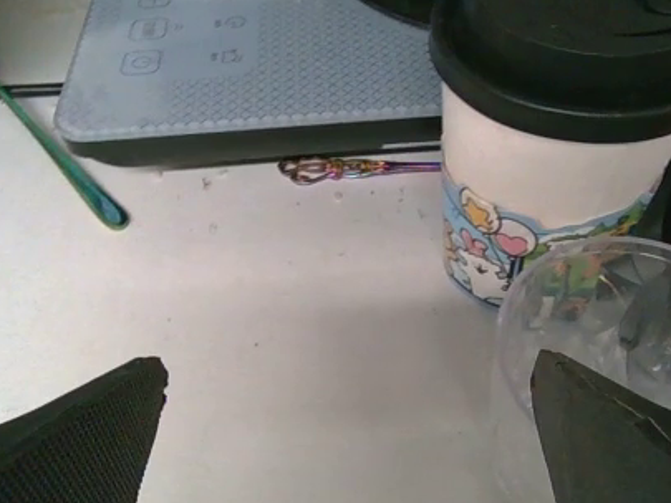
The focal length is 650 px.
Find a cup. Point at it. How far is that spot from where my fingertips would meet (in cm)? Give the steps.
Where the fingertips would meet: at (322, 374), depth ≈ 14.9 cm
Cup: at (587, 42), depth ≈ 16.5 cm
Forward = object depth - fingertip depth = 16.5 - 14.9 = 1.6 cm
Right of the fingertips ≈ 6.7 cm
Down from the fingertips ≈ -8.3 cm
Distance = √(forward² + right² + down²) = √(1.6² + 6.7² + (-8.3)²) = 10.8 cm
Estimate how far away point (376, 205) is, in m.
0.30
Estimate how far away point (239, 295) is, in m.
0.28
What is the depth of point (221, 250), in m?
0.29
